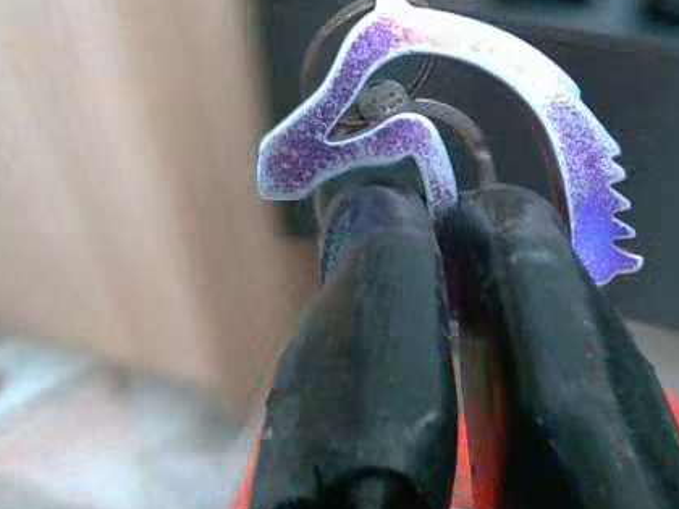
| 3D distance between the keys @ x=430, y=133 and the surface at x=54, y=385 | 0.982 m |
| more distant: the surface at x=576, y=238 or the surface at x=54, y=385 | the surface at x=54, y=385 |
| estimated depth of the keys @ x=430, y=133 | 0.093 m |
